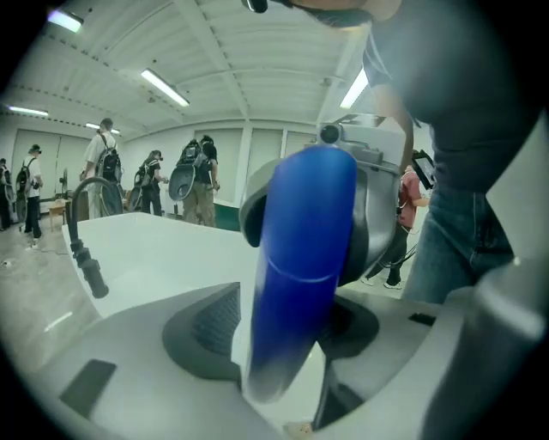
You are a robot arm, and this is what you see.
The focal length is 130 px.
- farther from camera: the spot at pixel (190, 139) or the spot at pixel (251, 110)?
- the spot at pixel (190, 139)
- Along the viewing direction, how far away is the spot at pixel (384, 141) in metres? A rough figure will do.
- 0.1 m
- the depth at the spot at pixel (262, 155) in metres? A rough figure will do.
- 3.2 m
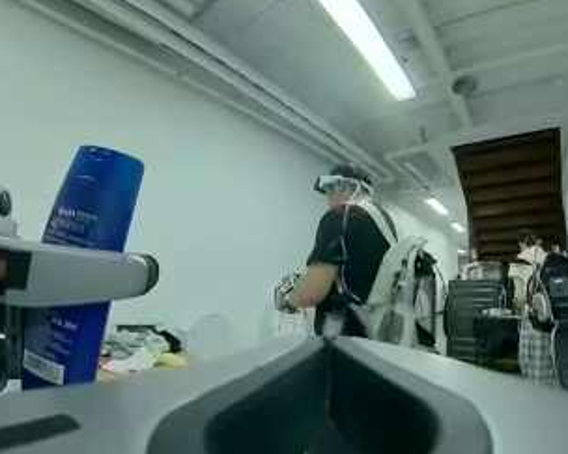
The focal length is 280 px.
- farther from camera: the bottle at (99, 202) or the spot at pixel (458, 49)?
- the spot at pixel (458, 49)
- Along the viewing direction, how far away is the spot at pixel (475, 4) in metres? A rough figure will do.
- 1.3 m
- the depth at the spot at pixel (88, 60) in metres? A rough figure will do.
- 1.7 m
